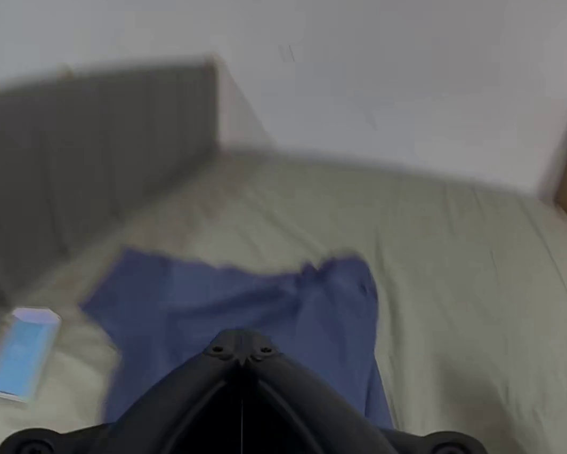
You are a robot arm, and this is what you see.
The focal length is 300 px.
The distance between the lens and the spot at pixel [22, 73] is 117.5 cm.
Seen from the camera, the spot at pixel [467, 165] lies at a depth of 105.2 cm.
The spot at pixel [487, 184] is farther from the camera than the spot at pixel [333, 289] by 57.6 cm.
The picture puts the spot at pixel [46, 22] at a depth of 101.0 cm.
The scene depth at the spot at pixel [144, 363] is 33.2 cm.
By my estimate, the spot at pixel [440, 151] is 105.2 cm from the camera.
